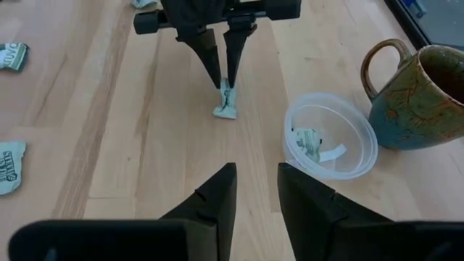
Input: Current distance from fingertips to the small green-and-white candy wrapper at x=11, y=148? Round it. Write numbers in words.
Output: Twenty-seven centimetres.
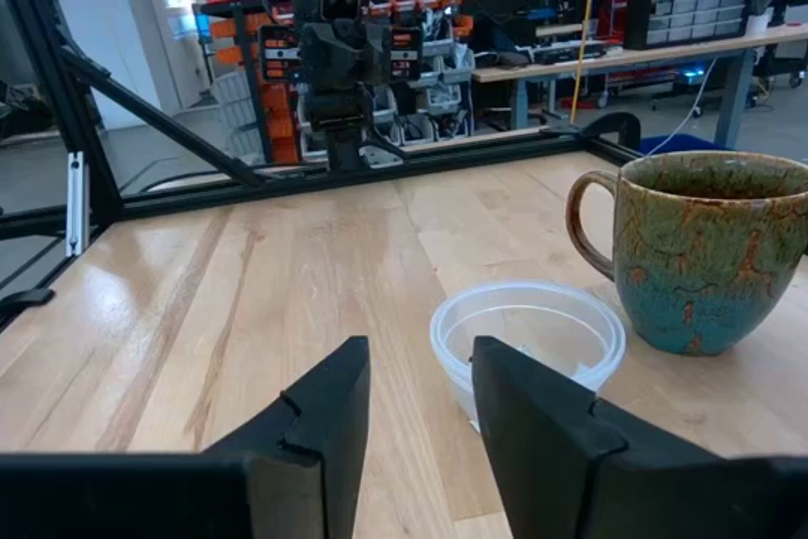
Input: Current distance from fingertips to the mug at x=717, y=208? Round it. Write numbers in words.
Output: Twenty-two centimetres.
